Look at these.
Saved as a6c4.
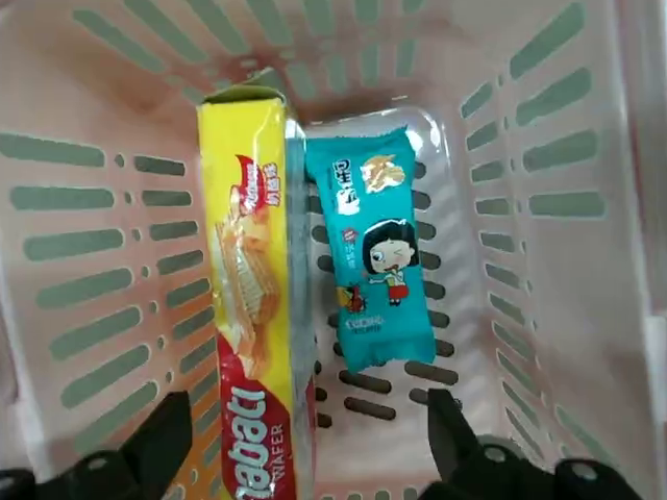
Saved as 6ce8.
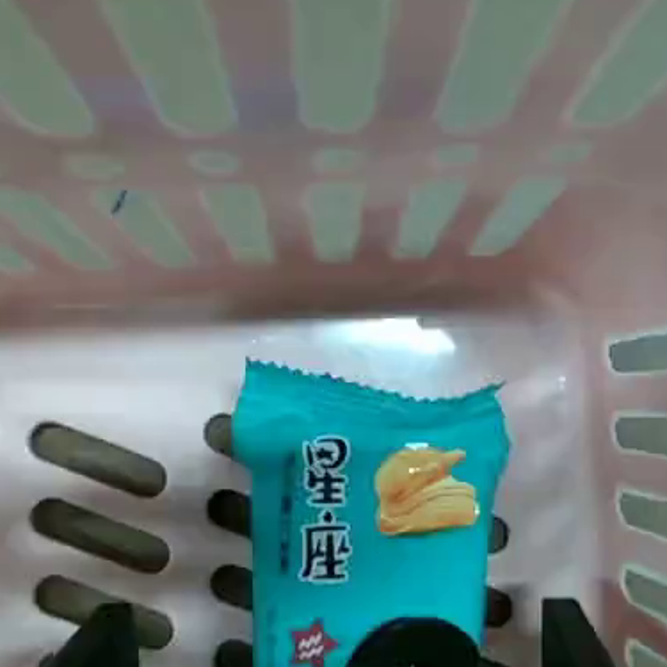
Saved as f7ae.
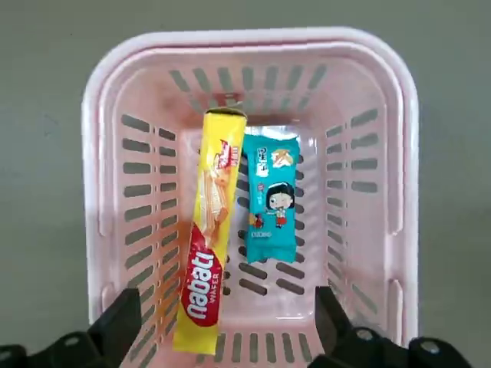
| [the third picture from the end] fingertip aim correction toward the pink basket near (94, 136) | 9 cm to the left and 10 cm up |
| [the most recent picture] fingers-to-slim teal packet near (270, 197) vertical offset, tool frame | 3 cm up |
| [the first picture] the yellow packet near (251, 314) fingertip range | 4 cm |
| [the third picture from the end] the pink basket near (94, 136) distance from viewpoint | 16 cm |
